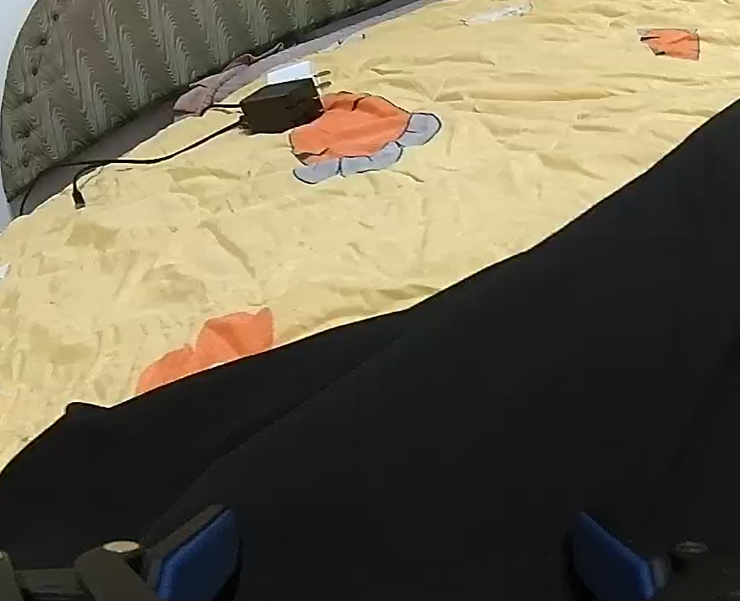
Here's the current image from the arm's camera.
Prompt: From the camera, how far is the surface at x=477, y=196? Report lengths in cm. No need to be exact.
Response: Close to 31 centimeters.

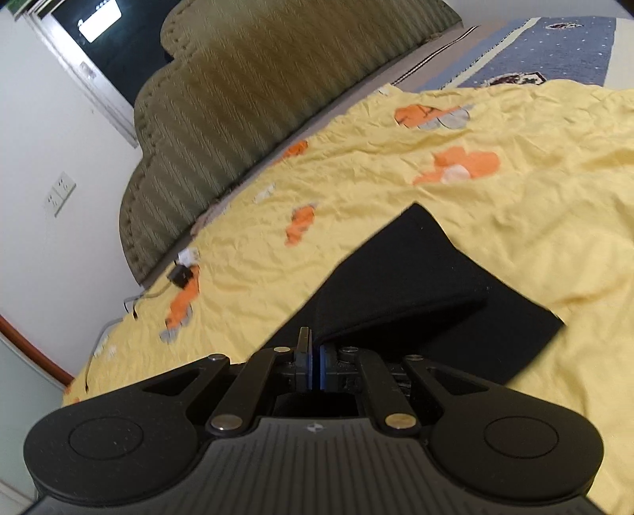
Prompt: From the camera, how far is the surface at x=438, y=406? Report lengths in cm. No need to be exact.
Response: Close to 6 centimeters.

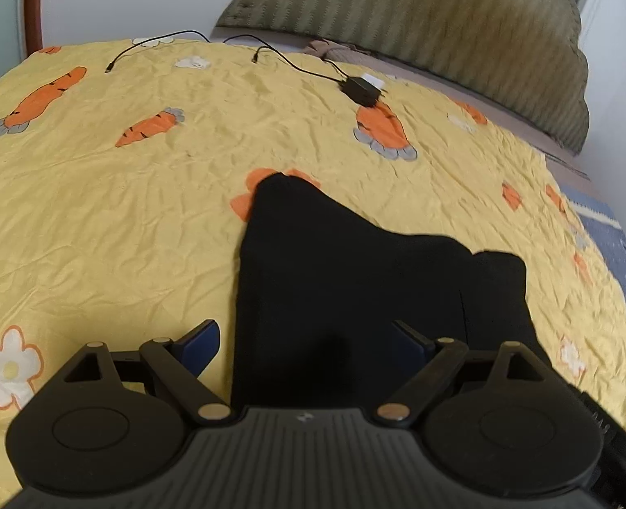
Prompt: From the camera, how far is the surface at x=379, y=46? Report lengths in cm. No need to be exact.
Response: Close to 95 centimeters.

